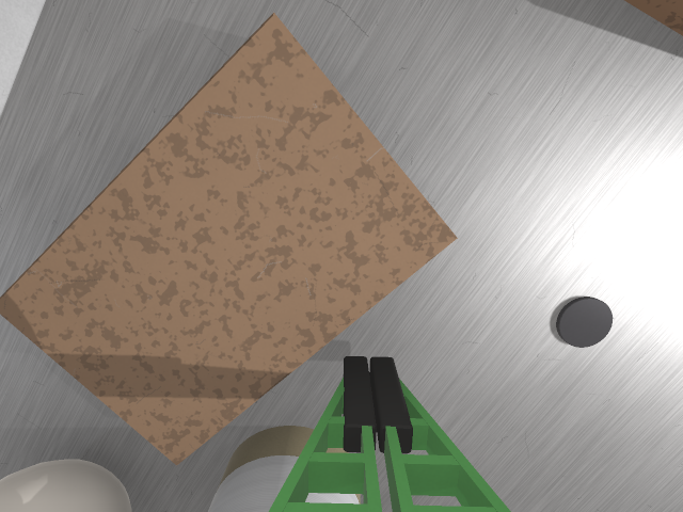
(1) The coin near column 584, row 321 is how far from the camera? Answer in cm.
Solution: 12.1 cm
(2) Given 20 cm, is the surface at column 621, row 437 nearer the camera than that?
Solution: yes
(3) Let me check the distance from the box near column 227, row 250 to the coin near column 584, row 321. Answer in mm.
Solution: 126 mm
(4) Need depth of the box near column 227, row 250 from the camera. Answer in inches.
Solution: 3.7 in
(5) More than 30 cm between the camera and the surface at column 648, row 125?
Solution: no
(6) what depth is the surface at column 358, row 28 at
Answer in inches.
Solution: 4.0 in
